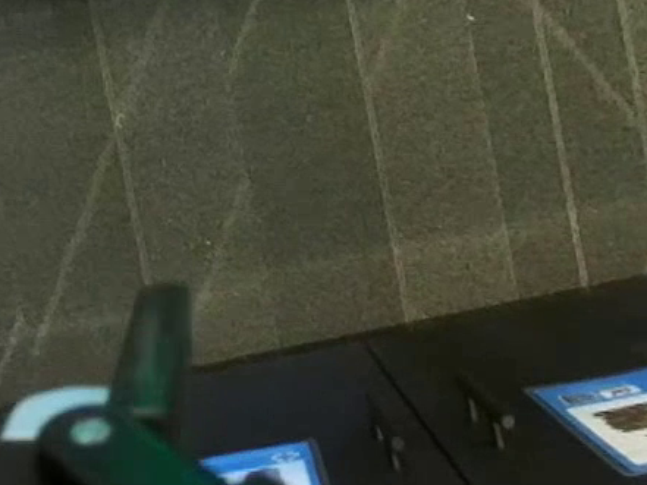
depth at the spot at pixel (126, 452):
11 cm
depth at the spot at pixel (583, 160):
137 cm
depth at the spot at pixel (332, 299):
136 cm
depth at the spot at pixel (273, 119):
133 cm
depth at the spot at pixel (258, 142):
133 cm
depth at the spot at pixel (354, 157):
135 cm
